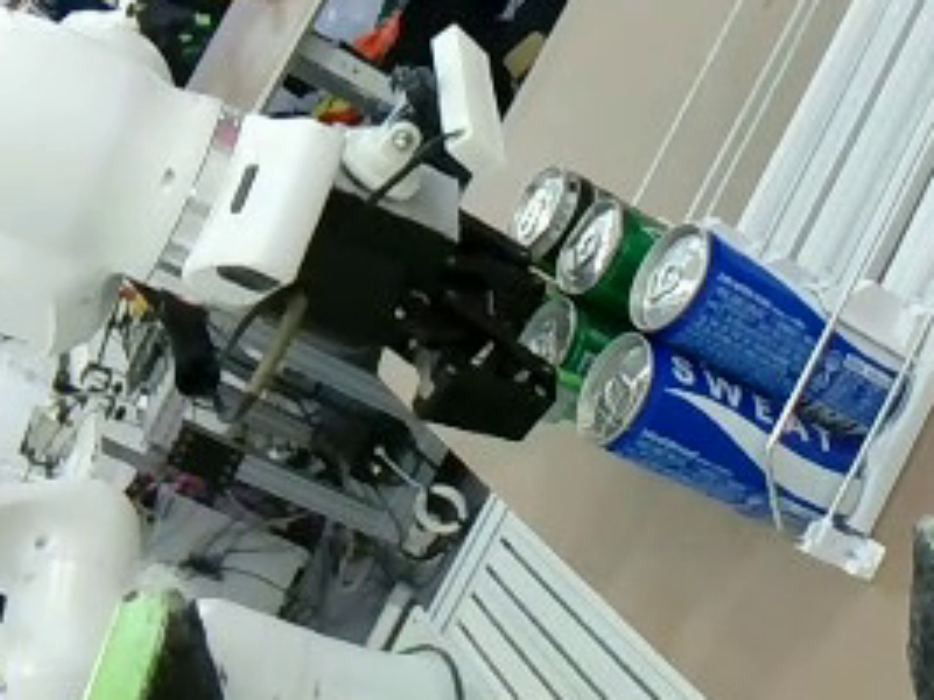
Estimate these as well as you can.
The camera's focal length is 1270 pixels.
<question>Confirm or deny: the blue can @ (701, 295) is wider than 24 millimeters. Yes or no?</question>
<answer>yes</answer>
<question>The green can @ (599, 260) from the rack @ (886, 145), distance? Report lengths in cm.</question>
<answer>~19.2 centimeters</answer>
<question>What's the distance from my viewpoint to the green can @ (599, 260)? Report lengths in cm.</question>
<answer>~61.2 centimeters</answer>
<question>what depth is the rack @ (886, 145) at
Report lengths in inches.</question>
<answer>~27.7 inches</answer>
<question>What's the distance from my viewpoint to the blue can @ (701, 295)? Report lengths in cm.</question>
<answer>~53.1 centimeters</answer>
